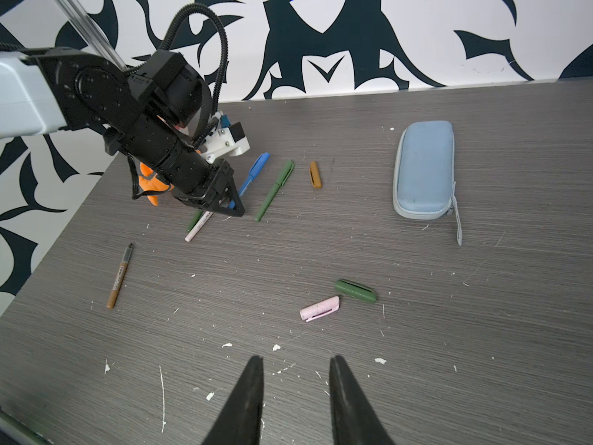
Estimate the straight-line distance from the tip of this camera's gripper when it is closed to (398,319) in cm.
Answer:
27.4

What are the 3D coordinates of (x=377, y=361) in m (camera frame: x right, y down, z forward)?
(0.101, 0.161, 0.306)

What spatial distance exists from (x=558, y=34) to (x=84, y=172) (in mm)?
1072

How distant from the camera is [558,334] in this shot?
276 mm

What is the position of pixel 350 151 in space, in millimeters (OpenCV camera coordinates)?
(105, -129, 488)

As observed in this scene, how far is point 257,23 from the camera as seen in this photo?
54.8cm

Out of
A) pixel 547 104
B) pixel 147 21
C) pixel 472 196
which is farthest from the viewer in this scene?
pixel 147 21

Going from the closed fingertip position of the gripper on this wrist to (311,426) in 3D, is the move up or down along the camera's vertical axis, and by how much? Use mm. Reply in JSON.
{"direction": "down", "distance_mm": 174}

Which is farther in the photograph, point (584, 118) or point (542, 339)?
point (584, 118)

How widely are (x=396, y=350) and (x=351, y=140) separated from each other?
36.1 cm

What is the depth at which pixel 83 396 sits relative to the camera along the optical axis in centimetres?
38.0

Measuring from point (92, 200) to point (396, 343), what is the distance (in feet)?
2.377

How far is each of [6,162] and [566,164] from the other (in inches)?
41.27

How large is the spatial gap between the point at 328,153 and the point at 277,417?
41.4 cm

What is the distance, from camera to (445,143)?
1.282 feet

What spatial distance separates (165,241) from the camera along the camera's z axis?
1.617 ft

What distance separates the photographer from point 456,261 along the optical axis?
34.0 centimetres

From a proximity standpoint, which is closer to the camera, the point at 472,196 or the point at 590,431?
the point at 590,431

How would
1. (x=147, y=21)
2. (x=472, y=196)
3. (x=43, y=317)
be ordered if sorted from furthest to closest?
1. (x=147, y=21)
2. (x=43, y=317)
3. (x=472, y=196)

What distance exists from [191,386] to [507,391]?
0.385m

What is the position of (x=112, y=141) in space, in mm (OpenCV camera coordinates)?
(-208, -85, 283)

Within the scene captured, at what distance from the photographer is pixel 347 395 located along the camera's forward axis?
7.1cm

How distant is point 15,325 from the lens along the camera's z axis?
485mm

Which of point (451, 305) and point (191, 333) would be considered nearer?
point (451, 305)

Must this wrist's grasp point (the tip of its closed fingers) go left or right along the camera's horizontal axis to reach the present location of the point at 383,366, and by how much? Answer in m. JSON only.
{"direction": "right", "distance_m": 0.106}

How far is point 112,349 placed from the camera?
1.335 ft

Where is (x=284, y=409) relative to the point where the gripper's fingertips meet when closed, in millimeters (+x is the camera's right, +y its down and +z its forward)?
(-14, 165, 211)
